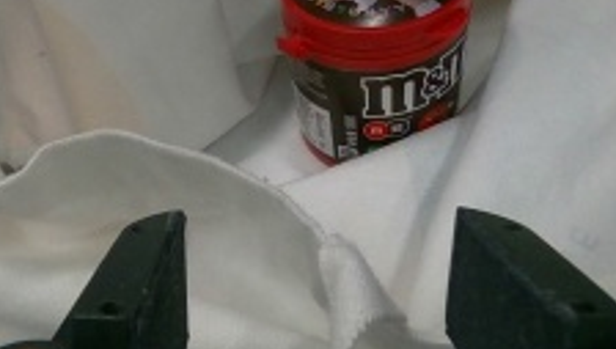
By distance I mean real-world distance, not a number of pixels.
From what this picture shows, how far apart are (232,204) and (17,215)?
0.06m

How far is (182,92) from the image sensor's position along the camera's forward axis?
0.779 feet

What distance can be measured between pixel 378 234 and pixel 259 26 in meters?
0.12

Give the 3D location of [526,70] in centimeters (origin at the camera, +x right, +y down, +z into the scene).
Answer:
(7.4, -3.5, 21.4)

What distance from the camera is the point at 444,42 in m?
0.20

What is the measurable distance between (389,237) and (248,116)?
0.10 metres

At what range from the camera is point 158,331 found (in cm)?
8.0

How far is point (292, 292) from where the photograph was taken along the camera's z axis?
145mm

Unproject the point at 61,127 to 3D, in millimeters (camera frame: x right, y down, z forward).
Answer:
(-79, -15, 186)

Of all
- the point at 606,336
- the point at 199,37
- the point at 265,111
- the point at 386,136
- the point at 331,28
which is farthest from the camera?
the point at 265,111

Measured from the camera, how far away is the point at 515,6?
0.23m

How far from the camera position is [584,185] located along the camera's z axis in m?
0.20

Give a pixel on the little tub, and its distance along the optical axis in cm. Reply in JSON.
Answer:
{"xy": [378, 34], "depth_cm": 18.5}

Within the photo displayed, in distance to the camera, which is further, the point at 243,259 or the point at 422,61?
the point at 422,61

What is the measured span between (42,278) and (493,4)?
22.8 cm

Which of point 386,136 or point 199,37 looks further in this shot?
point 199,37

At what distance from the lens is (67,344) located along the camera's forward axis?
6.8 cm

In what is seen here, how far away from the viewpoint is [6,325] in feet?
0.48
